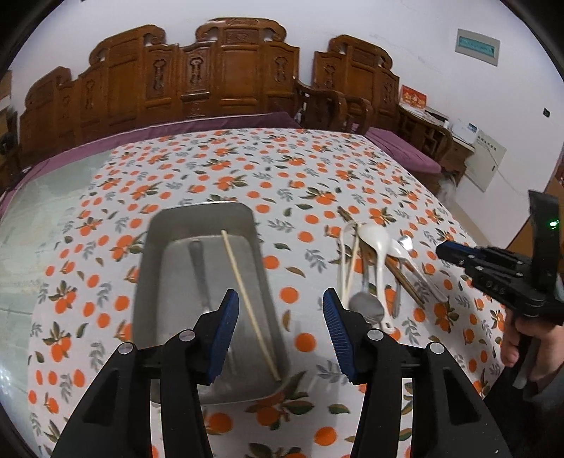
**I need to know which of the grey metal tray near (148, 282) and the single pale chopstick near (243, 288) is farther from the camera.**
the single pale chopstick

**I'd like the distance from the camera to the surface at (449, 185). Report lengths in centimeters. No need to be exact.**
approximately 133 centimeters

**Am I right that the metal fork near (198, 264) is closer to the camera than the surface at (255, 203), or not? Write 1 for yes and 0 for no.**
1

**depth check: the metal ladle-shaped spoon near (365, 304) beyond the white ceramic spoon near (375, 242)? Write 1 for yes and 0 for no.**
0

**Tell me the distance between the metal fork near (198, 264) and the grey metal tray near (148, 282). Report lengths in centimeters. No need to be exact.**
approximately 7 centimeters

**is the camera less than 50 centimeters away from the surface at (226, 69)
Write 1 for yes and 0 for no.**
0

